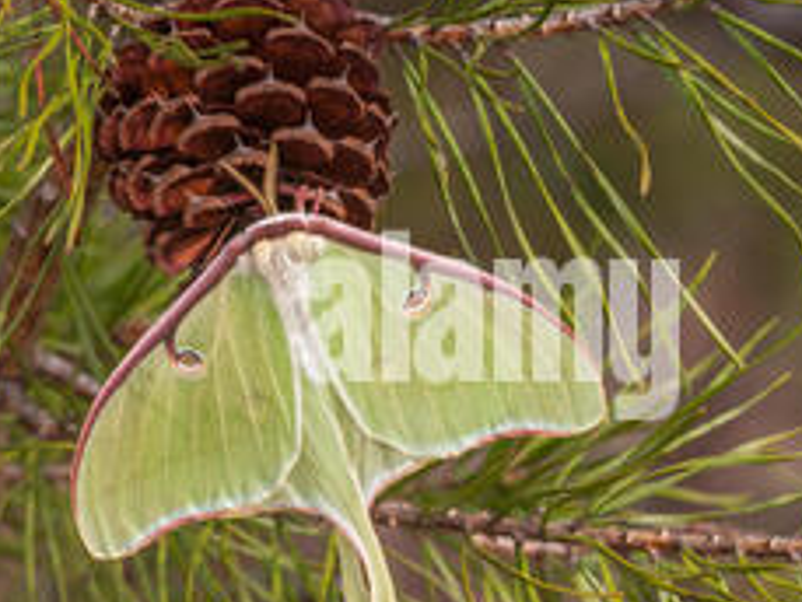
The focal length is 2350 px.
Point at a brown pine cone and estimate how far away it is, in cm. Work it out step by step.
Location: (246, 113)
Edge pixels: (113, 197), (376, 33)
Size in pixels = sqrt((376 - 113)^2 + (197 - 33)^2) = 310 px
True size ≈ 5.2 cm
Depth = focal length * true size / size in pixels = 2350 * 5.2 / 310 = 39.4 cm
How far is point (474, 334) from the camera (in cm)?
37.8
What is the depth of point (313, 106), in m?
0.395
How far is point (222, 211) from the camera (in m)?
0.395
